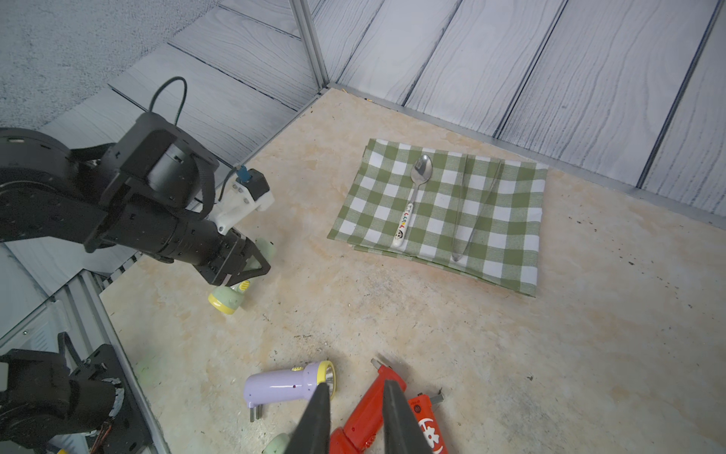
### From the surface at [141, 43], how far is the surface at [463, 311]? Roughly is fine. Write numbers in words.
Sixty-seven centimetres.

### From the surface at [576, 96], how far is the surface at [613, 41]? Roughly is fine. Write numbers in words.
Seven centimetres.

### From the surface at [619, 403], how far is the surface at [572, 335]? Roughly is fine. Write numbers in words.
Seven centimetres.

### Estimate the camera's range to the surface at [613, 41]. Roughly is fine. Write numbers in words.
Thirty-two centimetres.

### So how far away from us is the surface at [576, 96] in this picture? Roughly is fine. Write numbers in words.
Thirty-eight centimetres.

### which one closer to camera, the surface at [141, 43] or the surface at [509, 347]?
The surface at [509, 347].

